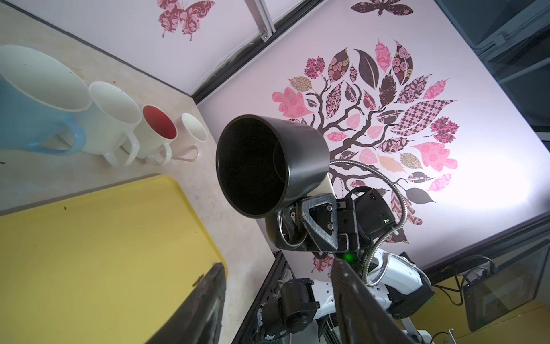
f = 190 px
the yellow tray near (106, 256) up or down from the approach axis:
down
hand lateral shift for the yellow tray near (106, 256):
24.7 centimeters to the left
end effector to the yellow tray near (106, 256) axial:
12.9 centimeters
